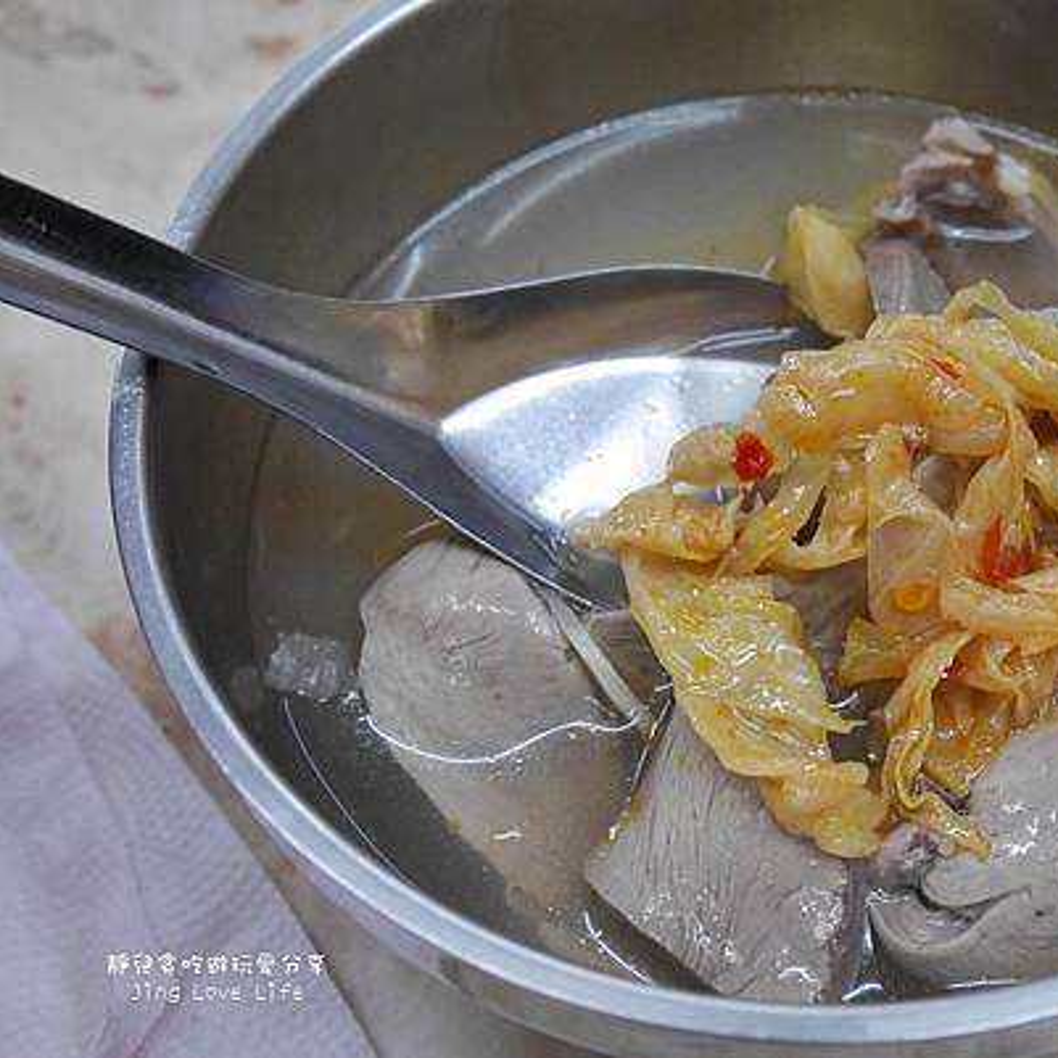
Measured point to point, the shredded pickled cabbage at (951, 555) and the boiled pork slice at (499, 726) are 0.053 meters apart.
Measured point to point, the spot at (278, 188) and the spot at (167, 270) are 0.035 meters apart.
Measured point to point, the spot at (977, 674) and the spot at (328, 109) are 0.102 meters apart.
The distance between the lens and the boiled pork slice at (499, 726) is 0.271 meters.
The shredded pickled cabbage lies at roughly 0.256 meters from the camera.
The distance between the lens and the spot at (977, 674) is 0.256 meters.
